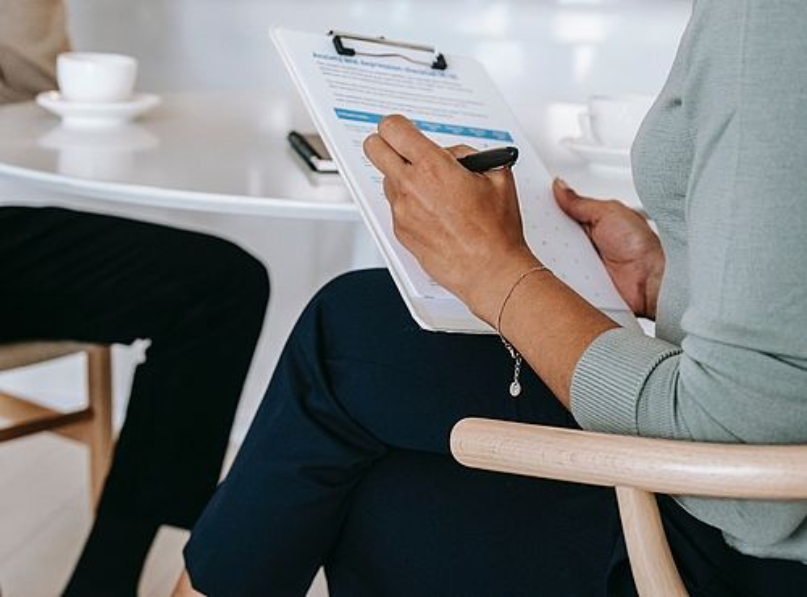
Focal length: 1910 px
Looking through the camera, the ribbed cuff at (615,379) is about 134 centimetres away.
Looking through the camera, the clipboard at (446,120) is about 171 centimetres away.
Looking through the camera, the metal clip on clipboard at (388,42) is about 181 centimetres away.
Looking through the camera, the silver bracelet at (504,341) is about 145 centimetres away.
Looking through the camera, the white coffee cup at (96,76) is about 196 centimetres away.
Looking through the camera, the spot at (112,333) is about 202 centimetres away.
